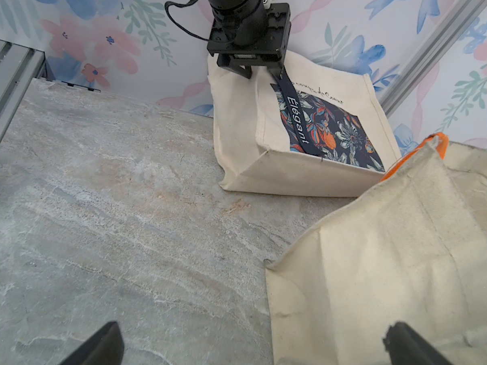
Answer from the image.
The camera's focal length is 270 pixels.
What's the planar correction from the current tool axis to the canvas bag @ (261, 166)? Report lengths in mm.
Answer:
4mm left, 67mm down.
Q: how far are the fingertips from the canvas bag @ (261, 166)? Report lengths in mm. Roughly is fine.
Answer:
302mm.
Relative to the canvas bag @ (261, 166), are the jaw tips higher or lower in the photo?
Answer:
Lower.
